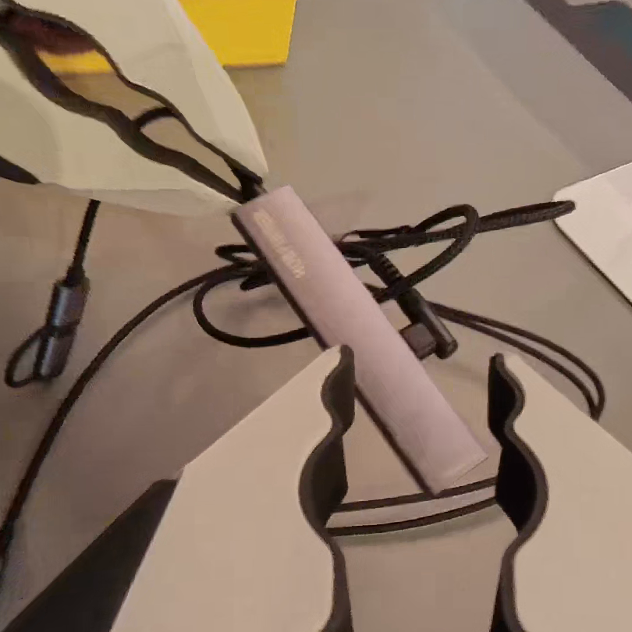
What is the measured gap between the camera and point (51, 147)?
0.20 metres

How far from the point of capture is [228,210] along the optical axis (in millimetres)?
209

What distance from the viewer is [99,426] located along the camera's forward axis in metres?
0.30

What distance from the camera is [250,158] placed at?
0.667 feet

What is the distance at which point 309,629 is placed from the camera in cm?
6.8

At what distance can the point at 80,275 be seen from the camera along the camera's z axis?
0.34 metres

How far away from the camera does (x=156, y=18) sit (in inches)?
7.36

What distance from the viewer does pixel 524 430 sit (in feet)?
0.32
